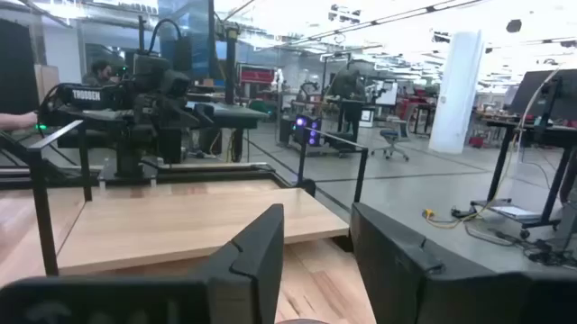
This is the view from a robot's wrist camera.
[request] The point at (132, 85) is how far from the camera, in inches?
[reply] 23.9 in
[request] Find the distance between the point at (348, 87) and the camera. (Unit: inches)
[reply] 175.0 in
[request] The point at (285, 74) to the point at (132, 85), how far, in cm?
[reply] 450.1 cm
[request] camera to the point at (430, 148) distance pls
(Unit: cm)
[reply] 534.5 cm
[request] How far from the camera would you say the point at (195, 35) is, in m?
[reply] 1.004 m
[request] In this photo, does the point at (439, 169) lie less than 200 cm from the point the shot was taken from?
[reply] No
